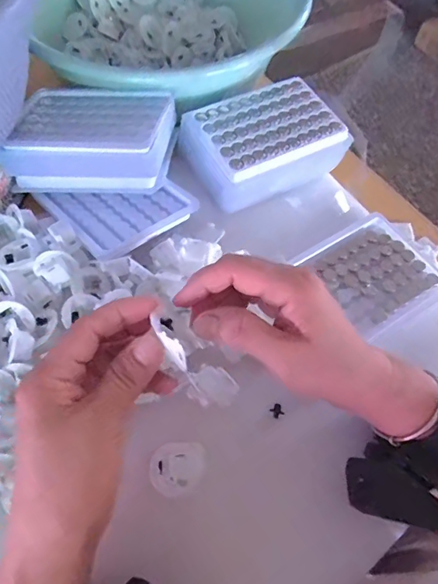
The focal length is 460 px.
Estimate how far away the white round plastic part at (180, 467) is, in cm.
29.9
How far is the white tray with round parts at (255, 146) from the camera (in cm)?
41.8
